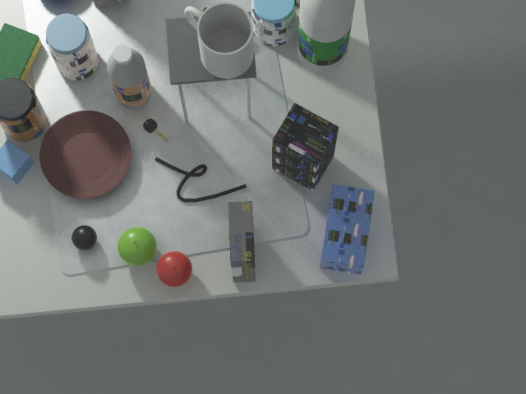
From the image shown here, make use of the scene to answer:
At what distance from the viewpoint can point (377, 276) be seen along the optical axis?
91.13 inches

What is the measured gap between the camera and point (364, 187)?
7.716 feet

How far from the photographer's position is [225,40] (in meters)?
2.147

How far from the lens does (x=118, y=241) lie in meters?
2.283

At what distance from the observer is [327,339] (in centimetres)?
321.8

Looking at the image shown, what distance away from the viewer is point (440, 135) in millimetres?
3338

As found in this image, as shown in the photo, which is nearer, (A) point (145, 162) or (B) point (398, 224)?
(A) point (145, 162)

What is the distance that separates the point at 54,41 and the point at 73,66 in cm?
7.3

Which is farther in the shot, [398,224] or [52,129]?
[398,224]

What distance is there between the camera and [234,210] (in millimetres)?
2155

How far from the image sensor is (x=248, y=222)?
84.65 inches

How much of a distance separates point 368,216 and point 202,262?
0.294m

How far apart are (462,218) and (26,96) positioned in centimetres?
136.7

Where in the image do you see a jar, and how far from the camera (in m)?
(71, 47), 2.262 m

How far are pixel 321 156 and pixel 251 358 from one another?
3.696 feet

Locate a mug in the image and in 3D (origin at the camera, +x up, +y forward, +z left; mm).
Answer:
(223, 36), at (252, 2148, 61)

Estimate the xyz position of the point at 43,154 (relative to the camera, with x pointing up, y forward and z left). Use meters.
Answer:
(0.072, 2.344, 0.375)

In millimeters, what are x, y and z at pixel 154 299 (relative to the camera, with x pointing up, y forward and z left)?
(-172, 2307, 183)

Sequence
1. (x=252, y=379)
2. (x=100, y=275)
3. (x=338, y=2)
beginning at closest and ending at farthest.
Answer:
(x=338, y=2)
(x=100, y=275)
(x=252, y=379)
